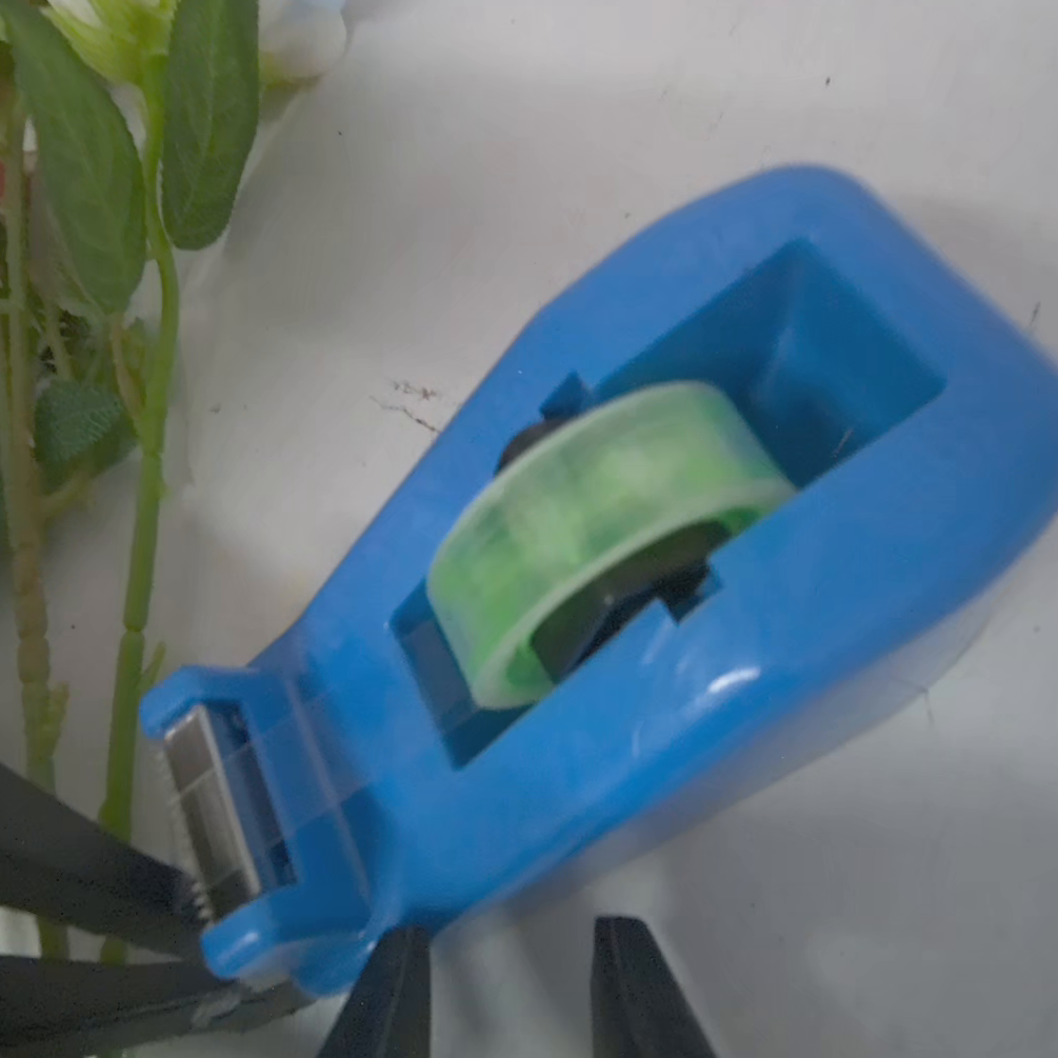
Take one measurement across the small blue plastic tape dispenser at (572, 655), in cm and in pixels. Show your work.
Actual size ~ 11.8 cm
Endpoints: (243, 978), (959, 278)
Apparent size = sqrt((959 - 243)**2 + (978 - 278)**2) = 1001 px
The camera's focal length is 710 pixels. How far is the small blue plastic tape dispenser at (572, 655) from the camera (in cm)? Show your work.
Depth = focal length * actual size / apparent size = 710 * 11.8 / 1001 = 8.4 cm
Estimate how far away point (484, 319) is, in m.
0.15
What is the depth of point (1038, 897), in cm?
9.2
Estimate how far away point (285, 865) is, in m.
0.10
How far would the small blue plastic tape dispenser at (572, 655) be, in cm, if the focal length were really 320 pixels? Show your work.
Depth = focal length * actual size / apparent size = 320 * 11.8 / 1001 = 3.8 cm
